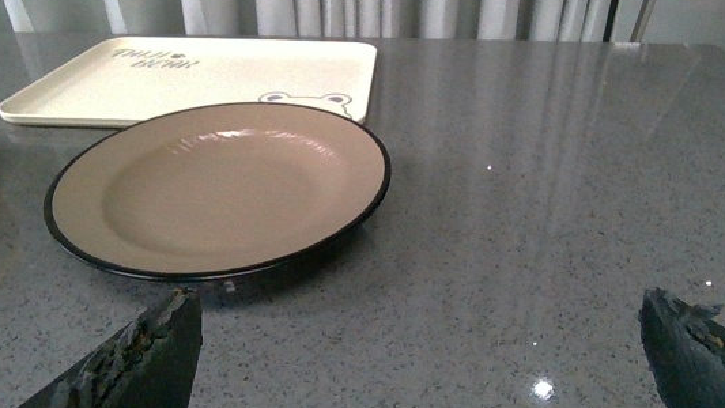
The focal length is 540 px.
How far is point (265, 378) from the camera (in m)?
0.276
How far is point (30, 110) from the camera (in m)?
0.562
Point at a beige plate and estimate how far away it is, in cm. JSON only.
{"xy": [216, 189], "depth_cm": 40.0}
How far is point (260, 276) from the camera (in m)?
0.347
